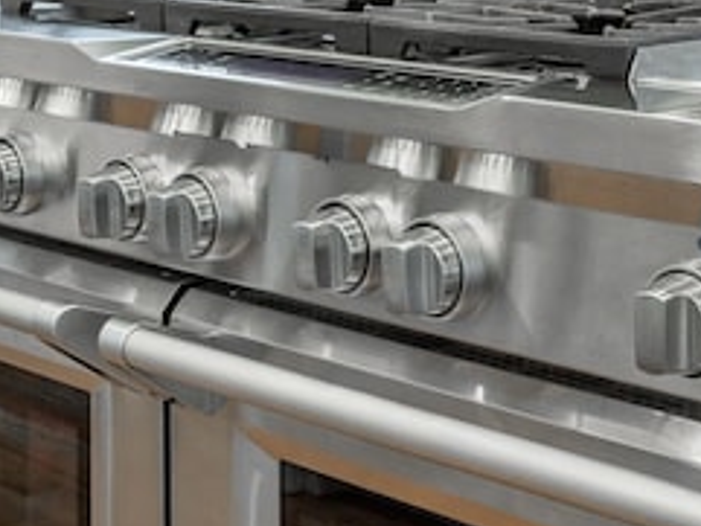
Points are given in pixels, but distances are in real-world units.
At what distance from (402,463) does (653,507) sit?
11.3 inches

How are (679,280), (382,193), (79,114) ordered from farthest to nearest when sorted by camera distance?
(79,114)
(382,193)
(679,280)

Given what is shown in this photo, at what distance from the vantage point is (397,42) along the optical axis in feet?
5.21

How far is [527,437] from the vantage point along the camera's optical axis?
4.49ft

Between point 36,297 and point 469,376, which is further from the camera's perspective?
point 36,297

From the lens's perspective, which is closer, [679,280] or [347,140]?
[679,280]

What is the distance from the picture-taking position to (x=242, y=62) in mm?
1683

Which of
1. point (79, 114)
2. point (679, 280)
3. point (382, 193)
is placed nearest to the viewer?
point (679, 280)

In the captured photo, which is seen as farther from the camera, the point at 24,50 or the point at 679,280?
the point at 24,50

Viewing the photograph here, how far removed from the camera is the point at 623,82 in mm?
1395

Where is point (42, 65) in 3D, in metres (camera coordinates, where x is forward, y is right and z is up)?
(1.83, -0.28, 0.18)

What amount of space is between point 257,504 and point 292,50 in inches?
14.6

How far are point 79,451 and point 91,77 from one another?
352 mm

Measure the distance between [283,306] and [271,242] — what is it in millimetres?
63

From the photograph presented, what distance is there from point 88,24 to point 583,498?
0.85 m

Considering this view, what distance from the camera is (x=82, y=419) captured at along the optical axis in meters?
1.86

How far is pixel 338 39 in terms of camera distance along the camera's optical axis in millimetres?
1652

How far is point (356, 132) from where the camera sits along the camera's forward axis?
4.89 feet

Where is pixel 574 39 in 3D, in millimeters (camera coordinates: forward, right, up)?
(1437, 162, 161)

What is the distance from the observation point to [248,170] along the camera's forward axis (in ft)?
5.31

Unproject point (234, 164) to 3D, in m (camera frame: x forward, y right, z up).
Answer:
(1.63, -0.09, 0.08)

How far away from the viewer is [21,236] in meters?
1.98

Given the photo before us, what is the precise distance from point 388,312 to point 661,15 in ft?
1.11
